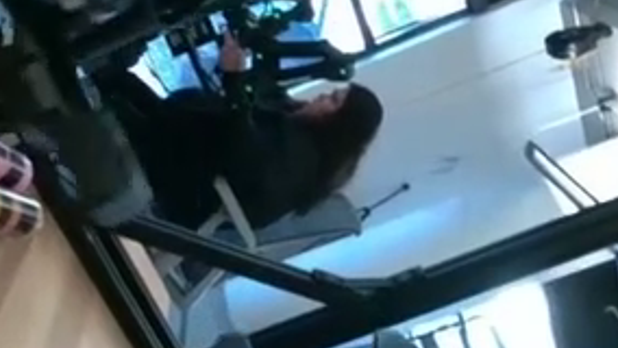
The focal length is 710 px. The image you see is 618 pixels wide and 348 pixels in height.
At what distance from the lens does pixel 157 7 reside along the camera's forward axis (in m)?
0.272

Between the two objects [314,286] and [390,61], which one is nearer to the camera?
[314,286]

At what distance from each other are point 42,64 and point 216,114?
2005 mm

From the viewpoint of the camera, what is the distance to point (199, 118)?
2.252 metres

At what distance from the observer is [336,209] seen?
2.541m

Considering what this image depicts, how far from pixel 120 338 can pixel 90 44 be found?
18.23 inches

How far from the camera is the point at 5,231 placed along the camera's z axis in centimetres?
49.2

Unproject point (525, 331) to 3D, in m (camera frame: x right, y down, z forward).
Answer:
(1.451, 1.072, 4.833)

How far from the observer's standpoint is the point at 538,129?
4893 mm

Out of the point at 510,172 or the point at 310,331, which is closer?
the point at 310,331

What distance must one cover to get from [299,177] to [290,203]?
9.2 cm

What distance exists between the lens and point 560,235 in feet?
2.281

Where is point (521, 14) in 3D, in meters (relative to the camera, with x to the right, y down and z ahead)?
(1.333, -1.003, 4.780)

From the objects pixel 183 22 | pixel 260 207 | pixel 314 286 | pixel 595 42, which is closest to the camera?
pixel 183 22

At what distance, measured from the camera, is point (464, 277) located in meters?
0.701

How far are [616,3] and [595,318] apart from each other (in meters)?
2.009

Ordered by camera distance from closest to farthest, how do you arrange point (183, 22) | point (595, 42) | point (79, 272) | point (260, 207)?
point (183, 22), point (79, 272), point (260, 207), point (595, 42)

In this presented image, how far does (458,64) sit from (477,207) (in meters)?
0.964

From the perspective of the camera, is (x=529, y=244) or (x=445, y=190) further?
(x=445, y=190)

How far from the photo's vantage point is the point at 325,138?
7.601 feet

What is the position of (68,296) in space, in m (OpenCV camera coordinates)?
(-0.210, 0.107, 0.592)

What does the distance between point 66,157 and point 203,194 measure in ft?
6.770

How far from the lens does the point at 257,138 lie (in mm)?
2262
